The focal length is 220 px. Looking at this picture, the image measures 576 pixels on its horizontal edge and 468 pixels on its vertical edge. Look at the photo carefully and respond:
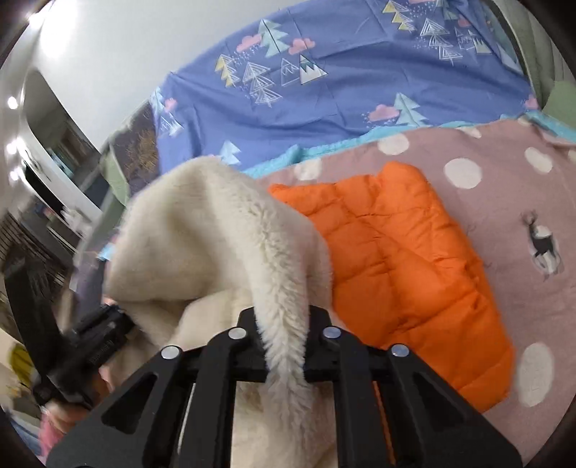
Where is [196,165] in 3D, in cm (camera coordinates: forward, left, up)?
(12.3, 5.4, 4.3)

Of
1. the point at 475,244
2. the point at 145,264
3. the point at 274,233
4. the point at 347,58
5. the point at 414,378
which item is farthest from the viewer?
the point at 347,58

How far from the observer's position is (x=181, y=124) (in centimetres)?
71.6

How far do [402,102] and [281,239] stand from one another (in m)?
0.624

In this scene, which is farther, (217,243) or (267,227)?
(217,243)

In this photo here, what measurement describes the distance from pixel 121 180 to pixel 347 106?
1.242 meters

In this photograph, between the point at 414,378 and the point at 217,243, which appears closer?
the point at 414,378

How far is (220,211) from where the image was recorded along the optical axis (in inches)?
4.45

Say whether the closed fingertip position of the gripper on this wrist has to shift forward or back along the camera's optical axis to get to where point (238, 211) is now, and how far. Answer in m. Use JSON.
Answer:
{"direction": "back", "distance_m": 0.023}

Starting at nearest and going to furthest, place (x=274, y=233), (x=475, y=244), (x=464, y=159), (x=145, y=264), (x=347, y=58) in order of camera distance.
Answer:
(x=274, y=233) → (x=145, y=264) → (x=475, y=244) → (x=464, y=159) → (x=347, y=58)

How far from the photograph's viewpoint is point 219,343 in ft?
0.228

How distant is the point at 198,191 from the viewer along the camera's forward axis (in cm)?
12.0

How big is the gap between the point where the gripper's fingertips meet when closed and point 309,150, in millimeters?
545

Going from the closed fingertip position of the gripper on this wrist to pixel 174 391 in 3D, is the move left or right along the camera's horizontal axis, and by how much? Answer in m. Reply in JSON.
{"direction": "left", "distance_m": 0.037}

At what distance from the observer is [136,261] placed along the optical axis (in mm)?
120

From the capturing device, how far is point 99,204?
2.136 metres

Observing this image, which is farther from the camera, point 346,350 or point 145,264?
point 145,264

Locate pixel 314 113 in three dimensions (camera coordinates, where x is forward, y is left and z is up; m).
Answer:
(0.574, -0.085, 0.356)

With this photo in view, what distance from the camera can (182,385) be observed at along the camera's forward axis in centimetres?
5.8

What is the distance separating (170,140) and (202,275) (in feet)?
2.782

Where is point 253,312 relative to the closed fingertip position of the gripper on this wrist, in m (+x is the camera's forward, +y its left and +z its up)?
(-0.040, 0.015, 0.004)

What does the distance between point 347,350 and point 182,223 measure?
4.37 inches

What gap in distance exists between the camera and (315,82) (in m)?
0.536

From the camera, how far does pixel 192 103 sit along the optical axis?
2.214ft

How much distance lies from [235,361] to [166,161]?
92.5 centimetres

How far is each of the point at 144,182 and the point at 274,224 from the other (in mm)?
1130

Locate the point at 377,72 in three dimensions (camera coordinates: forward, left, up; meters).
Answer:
(0.464, -0.261, 0.462)
